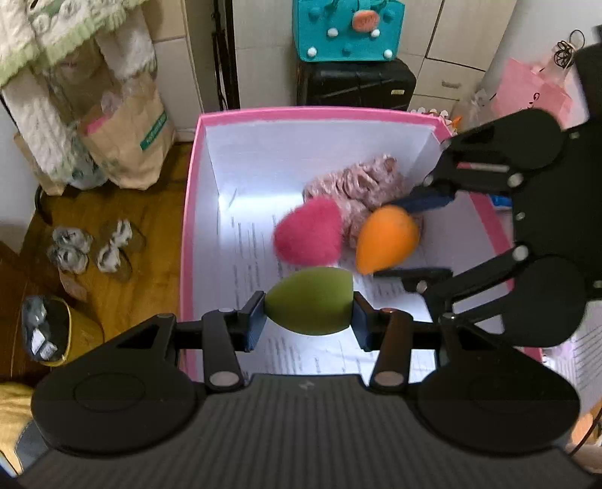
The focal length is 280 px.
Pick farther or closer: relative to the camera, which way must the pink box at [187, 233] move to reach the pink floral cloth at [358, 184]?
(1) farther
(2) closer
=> (1)
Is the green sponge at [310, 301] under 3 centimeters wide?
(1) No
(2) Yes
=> (1)
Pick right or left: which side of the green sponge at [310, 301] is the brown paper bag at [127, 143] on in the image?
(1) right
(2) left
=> (2)
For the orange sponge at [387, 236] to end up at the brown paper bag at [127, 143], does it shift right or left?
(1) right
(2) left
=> (2)
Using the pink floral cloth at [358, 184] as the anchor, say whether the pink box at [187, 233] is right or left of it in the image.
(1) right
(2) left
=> (2)
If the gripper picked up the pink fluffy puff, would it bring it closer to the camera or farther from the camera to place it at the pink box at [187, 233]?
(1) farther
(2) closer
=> (2)
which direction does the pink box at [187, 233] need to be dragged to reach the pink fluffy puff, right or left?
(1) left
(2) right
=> (2)
